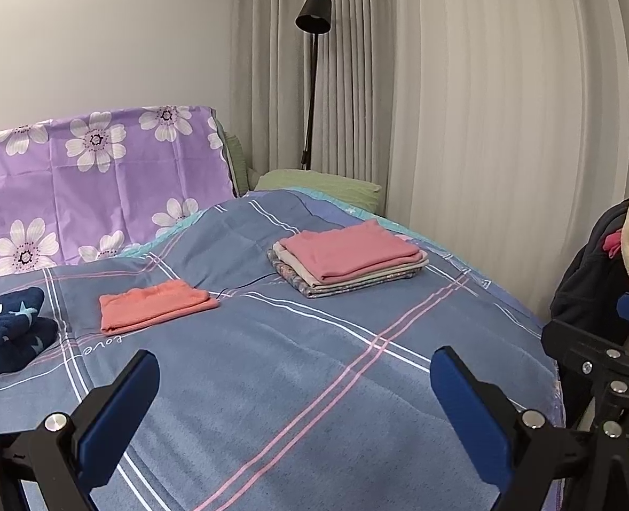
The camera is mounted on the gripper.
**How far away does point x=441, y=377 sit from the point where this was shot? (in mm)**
101 mm

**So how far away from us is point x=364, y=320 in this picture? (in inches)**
16.7 in

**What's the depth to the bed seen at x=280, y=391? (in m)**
0.318 m

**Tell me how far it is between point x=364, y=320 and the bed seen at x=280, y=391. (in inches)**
6.2 in

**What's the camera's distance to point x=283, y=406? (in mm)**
300 mm

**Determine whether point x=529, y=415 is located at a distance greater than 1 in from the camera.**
yes

